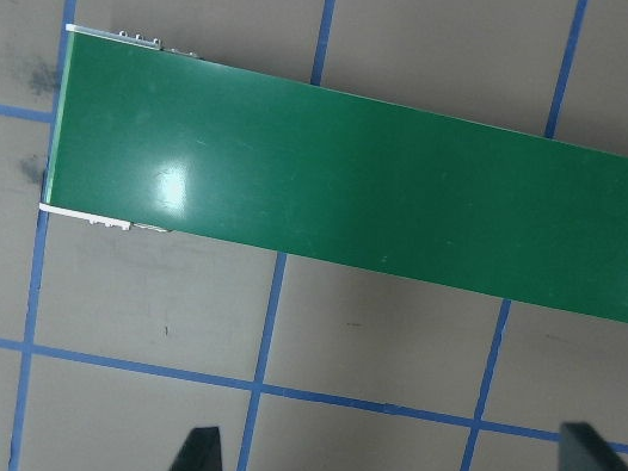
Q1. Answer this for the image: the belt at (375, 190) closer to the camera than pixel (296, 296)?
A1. yes

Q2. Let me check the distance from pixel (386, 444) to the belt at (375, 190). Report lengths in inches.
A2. roughly 11.4 in

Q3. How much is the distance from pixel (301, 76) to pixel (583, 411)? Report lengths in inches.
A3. roughly 18.4 in

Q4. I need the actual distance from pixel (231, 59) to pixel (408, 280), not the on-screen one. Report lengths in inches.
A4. roughly 11.2 in

